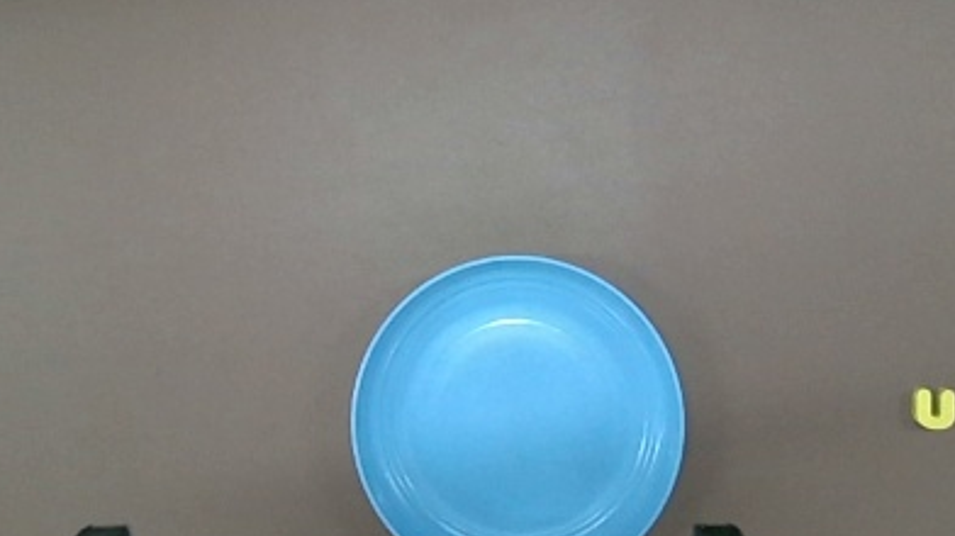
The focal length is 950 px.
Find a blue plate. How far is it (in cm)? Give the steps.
Pixel: (520, 403)
Edges: (352, 423), (683, 423)
Size in the image = 683 - 352 = 331 px
Physical size: about 19.8 cm
Distance = focal length * physical size / size in the image = 950 * 19.8 / 331 = 56.8 cm
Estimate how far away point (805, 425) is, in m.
0.574
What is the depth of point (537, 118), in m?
0.598
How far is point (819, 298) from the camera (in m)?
0.579
